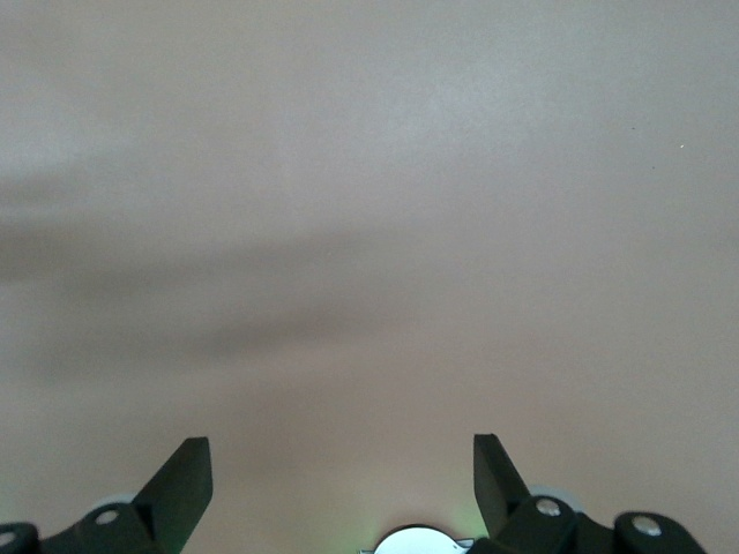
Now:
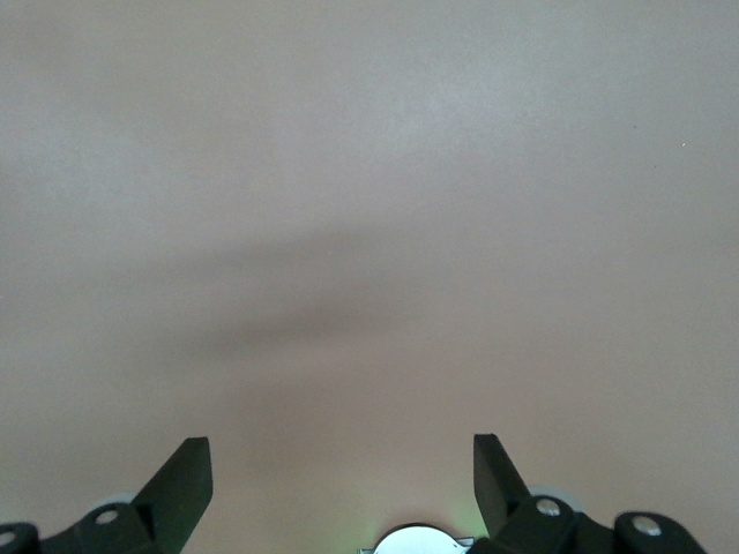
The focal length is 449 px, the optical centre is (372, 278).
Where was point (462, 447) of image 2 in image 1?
[462, 447]
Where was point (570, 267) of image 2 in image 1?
[569, 268]
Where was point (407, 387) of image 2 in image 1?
[406, 388]
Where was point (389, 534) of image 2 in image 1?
[389, 536]
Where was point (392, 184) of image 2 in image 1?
[391, 185]
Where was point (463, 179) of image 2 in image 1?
[462, 180]
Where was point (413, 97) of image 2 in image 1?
[413, 99]
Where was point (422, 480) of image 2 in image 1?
[421, 481]
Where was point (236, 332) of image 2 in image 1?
[235, 334]
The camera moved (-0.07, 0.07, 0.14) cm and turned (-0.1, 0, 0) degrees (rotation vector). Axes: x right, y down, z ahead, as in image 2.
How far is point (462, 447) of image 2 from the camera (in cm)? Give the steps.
In image 1: (462, 447)
Lens distortion: small
Corrected for the turn = (462, 447) rotated by (0.1, 0, 0) degrees = (462, 446)
Shift in y = 446 − 447 = -1 px, too small to triangulate
Depth ≈ 66.9 cm
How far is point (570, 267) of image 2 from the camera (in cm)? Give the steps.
In image 1: (569, 268)
Lens distortion: small
Corrected for the turn = (569, 268) rotated by (0.1, 0, 0) degrees = (569, 267)
Shift in x = 569 − 570 = -1 px, too small to triangulate
Depth ≈ 59.3 cm
